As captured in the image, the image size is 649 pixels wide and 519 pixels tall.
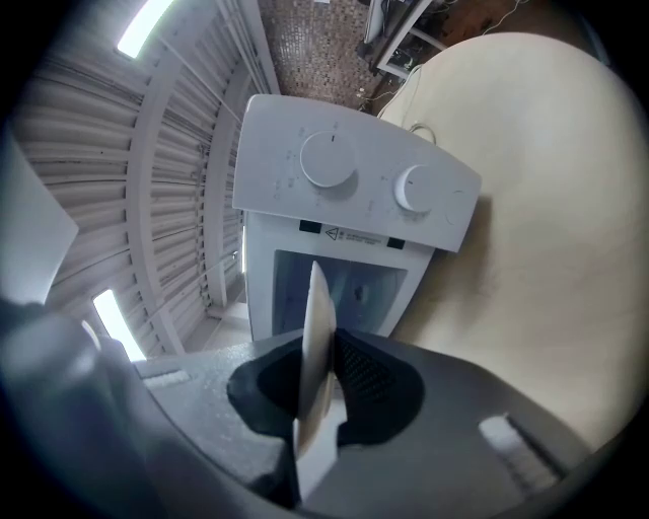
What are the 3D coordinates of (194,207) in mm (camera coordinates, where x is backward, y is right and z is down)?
(-2033, -2260, -811)

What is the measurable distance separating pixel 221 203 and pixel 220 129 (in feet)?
4.393

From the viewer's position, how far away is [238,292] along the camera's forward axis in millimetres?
3727

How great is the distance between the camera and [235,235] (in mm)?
3870

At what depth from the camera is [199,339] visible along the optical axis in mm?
2228

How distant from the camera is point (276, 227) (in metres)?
0.149

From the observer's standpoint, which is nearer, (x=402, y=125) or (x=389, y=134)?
(x=389, y=134)

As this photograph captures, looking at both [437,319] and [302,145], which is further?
[437,319]

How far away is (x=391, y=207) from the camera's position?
0.121 meters

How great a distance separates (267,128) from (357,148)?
0.067 meters

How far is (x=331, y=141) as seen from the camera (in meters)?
0.089

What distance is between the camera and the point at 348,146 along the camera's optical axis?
9.1 cm

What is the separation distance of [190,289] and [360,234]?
3.326m

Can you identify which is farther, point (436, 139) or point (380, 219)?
point (436, 139)

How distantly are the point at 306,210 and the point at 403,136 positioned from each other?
9.7 cm

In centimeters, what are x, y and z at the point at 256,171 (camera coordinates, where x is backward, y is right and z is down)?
(-10.2, -5.5, -6.3)

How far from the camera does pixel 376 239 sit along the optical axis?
0.561ft
